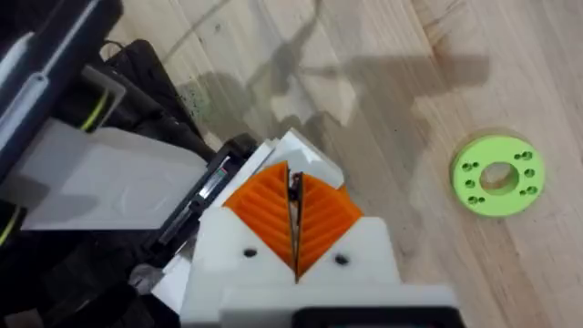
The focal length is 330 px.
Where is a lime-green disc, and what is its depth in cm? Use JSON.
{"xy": [498, 200], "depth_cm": 35.5}
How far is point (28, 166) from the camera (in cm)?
12.5
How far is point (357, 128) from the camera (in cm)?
38.5
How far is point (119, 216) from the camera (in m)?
0.179
